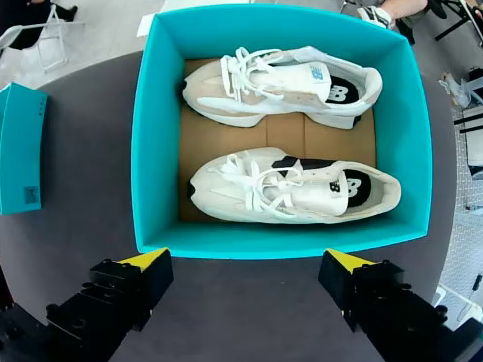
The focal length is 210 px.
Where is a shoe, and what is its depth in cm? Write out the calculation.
Location: (265, 185)
Edge pixels: (295, 157), (295, 223)
Size in the image = 223 - 157 = 66 px
Actual size ≈ 8.4 cm
Distance = focal length * actual size / size in the image = 210 * 8.4 / 66 = 26.7 cm
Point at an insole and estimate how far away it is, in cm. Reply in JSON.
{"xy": [345, 92], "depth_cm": 28.8}
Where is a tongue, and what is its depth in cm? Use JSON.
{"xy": [309, 78], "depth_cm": 24.0}
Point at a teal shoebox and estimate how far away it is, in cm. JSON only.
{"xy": [209, 31], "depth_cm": 24.6}
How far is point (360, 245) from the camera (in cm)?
20.2
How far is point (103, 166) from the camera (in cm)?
33.6
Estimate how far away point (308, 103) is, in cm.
23.2
